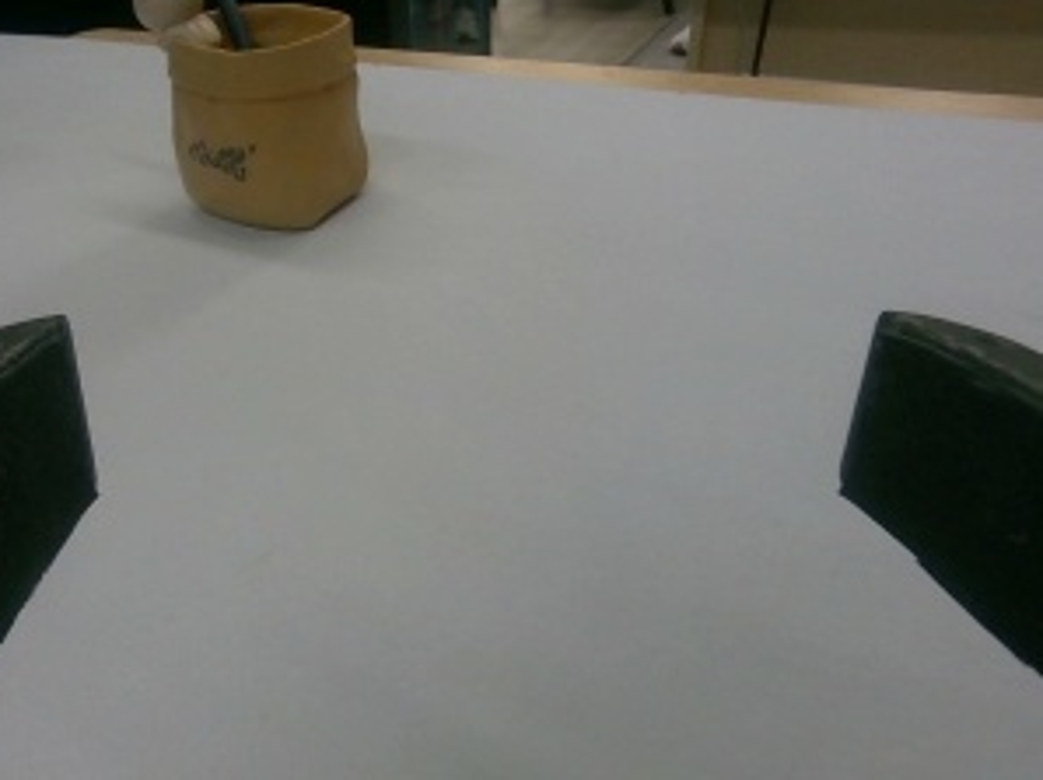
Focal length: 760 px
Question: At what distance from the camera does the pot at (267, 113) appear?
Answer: 0.298m.

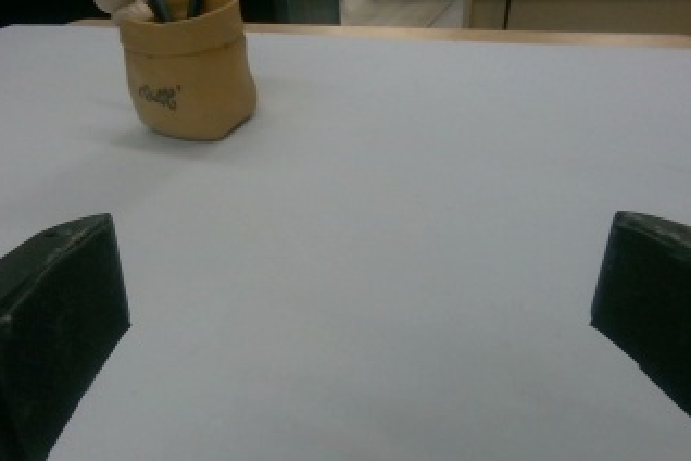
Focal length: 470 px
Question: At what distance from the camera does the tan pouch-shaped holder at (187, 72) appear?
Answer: 0.286m.

